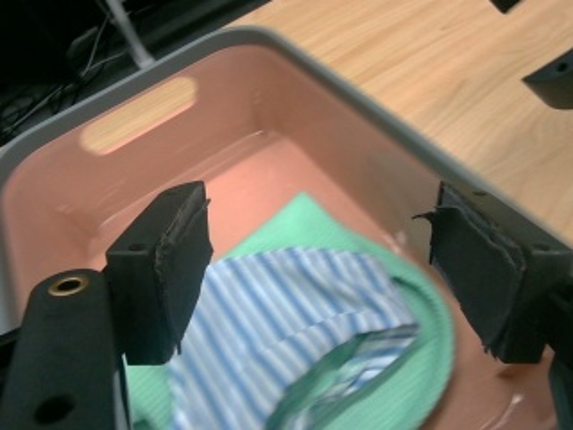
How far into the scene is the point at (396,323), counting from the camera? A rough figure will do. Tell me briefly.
Roughly 7 in from the viewpoint.
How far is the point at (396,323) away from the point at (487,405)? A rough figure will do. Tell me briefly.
2 in
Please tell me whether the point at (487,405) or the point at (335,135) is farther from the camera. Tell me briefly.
Farther: the point at (335,135)
